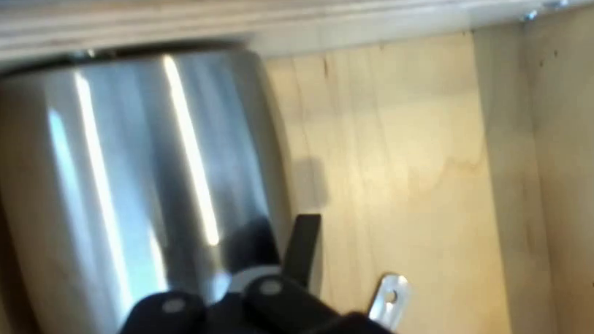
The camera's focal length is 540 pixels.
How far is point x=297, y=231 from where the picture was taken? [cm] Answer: 14.3 centimeters
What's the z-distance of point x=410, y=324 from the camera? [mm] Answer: 253 millimeters
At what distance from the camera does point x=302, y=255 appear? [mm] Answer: 131 millimeters
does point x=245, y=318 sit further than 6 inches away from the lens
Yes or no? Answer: no
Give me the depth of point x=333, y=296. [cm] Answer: 23.8 centimeters
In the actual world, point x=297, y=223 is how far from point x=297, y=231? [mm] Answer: 5 millimeters
